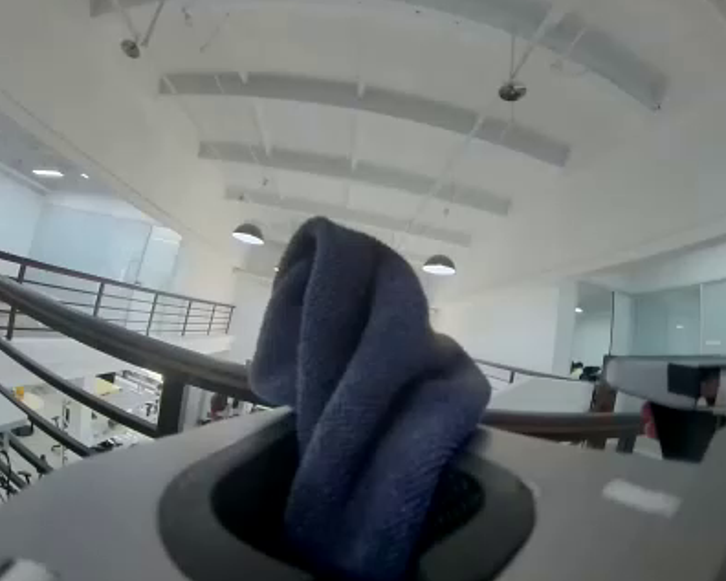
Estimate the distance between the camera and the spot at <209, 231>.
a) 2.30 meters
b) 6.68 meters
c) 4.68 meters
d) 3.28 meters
c
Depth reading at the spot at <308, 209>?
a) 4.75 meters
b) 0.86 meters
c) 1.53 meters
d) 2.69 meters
a
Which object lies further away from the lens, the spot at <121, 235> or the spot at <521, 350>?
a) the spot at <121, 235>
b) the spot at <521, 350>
a
